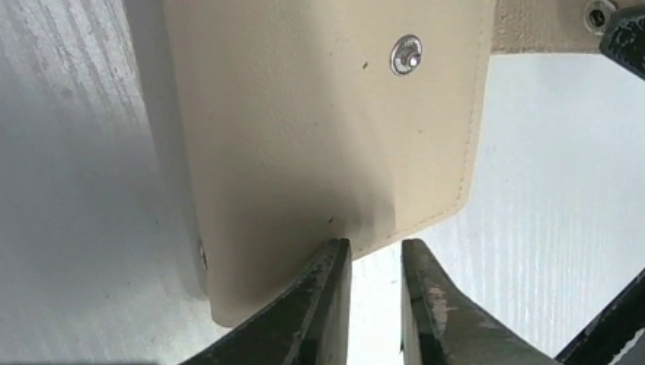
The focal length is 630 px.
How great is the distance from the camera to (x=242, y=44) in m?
0.115

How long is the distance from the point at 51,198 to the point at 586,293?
8.97 inches

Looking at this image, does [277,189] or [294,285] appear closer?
[294,285]

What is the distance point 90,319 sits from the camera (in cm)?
12.8

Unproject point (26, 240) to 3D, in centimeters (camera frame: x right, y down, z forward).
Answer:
(-5.2, 1.0, 11.6)

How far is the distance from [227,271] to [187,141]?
30 millimetres

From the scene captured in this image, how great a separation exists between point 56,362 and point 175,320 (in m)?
0.024

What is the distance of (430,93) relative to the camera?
0.486 ft

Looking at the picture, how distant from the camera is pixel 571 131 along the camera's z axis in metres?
0.221

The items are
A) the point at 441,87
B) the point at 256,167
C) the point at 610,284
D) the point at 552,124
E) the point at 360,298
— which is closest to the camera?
the point at 256,167

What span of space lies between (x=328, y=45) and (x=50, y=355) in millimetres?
80

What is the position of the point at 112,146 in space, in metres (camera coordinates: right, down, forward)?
(-0.038, -0.007, 0.120)

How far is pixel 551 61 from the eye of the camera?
0.200 m

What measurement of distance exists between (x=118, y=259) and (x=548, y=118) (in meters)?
0.146

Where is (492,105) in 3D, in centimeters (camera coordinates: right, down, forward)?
(5.2, -2.4, 18.8)

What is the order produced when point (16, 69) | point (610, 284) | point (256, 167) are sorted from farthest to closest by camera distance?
point (610, 284), point (256, 167), point (16, 69)

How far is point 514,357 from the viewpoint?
3.05 inches

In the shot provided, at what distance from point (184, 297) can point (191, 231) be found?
0.050 feet

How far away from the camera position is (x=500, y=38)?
0.534ft

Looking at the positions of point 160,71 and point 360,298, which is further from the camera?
point 360,298

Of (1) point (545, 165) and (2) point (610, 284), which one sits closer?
(1) point (545, 165)

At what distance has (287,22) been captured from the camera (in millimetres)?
117

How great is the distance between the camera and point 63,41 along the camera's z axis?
10.9 cm
